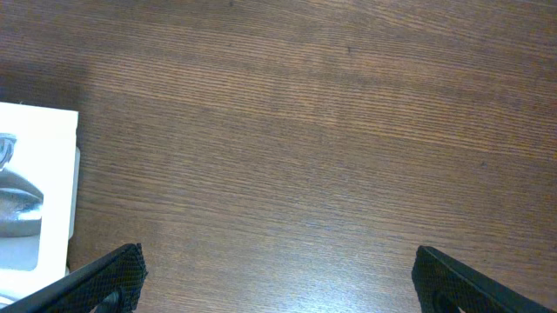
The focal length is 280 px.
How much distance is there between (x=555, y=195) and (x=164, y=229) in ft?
1.17

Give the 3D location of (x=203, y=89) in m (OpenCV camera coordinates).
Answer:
(-0.063, -0.057, 0.245)

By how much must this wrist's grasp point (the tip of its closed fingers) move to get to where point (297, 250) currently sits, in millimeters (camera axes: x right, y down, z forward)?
(19, 49, 154)

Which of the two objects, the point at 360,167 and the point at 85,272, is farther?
the point at 360,167

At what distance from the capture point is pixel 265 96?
0.25m

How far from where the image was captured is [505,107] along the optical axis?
0.26 metres

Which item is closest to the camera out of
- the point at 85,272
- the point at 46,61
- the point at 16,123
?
the point at 85,272

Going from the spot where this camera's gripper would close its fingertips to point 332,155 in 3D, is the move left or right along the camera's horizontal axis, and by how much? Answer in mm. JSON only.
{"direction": "right", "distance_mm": 50}

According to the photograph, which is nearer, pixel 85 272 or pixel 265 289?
pixel 85 272

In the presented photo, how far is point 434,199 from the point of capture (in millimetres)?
253

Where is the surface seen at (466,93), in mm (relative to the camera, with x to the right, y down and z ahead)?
(173, -56, 254)

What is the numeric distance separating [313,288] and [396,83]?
197 millimetres

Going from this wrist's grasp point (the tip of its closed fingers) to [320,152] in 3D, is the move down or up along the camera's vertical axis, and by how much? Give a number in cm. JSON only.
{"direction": "up", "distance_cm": 3.7}

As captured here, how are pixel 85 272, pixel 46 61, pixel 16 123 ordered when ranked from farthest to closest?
pixel 46 61 > pixel 16 123 > pixel 85 272

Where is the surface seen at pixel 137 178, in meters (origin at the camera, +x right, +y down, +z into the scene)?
(-0.119, 0.020, 0.243)

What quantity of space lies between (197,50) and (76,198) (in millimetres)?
165

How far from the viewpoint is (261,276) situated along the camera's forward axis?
0.812ft

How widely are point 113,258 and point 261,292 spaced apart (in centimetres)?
19.5

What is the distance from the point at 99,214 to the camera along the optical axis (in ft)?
0.79

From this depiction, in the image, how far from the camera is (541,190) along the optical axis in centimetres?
25.7

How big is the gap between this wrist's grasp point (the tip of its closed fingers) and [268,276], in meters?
0.17

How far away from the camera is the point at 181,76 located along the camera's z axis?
24.5 cm

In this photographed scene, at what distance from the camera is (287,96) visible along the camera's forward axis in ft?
0.81

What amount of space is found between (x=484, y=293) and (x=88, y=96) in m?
0.29

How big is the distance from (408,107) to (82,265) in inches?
12.53

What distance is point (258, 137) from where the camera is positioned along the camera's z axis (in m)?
0.25
